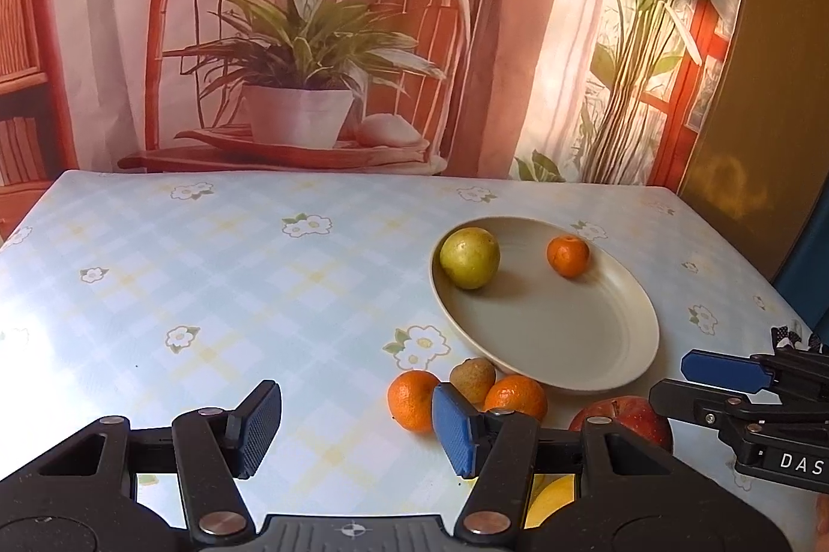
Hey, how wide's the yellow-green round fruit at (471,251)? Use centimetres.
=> 4.5 cm
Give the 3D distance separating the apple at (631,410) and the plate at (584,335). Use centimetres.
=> 12.5 cm
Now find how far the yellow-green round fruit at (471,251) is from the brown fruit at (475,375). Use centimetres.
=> 10.2 cm
